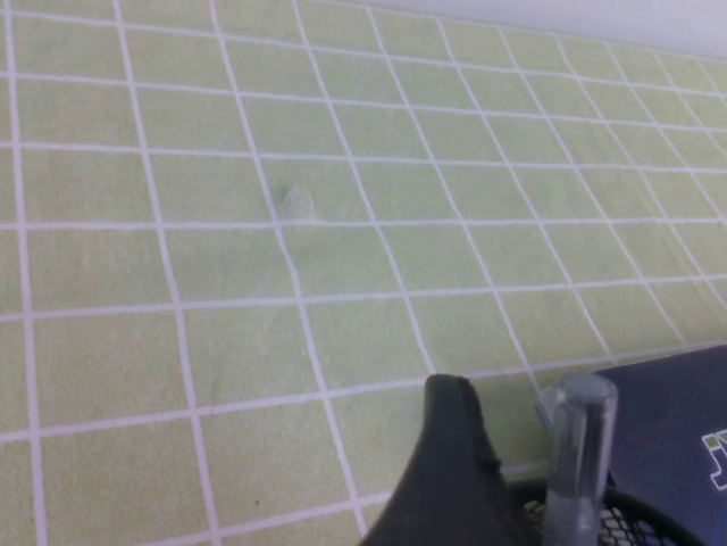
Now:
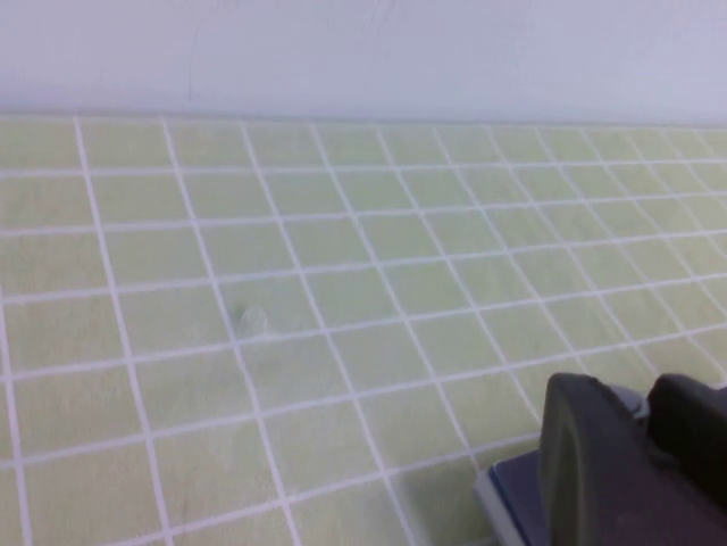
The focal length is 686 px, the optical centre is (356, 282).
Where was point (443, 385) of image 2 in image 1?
[502, 295]
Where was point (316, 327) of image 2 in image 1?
[366, 218]
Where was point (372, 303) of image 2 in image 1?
[427, 201]
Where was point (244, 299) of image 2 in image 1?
[288, 179]
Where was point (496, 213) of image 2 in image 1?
[564, 126]
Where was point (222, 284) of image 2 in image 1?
[264, 161]
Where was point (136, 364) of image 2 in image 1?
[167, 231]
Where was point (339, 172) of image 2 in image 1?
[396, 61]
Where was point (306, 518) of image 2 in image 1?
[348, 414]
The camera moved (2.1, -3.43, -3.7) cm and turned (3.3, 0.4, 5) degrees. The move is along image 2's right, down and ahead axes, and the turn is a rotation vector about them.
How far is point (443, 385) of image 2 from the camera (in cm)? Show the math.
Match in image 1: (502, 295)
Lens distortion: small
Without the rotation = (502, 295) rotated by (-3.3, -0.4, -5) degrees = (500, 322)
Shift in y = 322 - 385 = -63 px
Pixels from centre = 322 - 282 = 40 px
Depth = (focal length * move down - pixels from centre * move ahead) / shift = (686 * (-3.43) - 40 * (-3.7)) / (-63) = (-2352.98 - (-148)) / (-63) = -2204.98 / (-63) = 35.0 cm
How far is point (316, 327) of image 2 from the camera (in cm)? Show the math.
Match in image 1: (366, 218)
Lens distortion: small
Without the rotation = (366, 218) rotated by (-3.3, -0.4, -5) degrees = (357, 257)
Shift in y = 257 - 327 = -70 px
Pixels from centre = 257 - 282 = -25 px
Depth = (focal length * move down - pixels from centre * move ahead) / shift = (686 * (-3.43) - (-25) * (-3.7)) / (-70) = (-2352.98 - 92.5) / (-70) = -2445.48 / (-70) = 34.9 cm
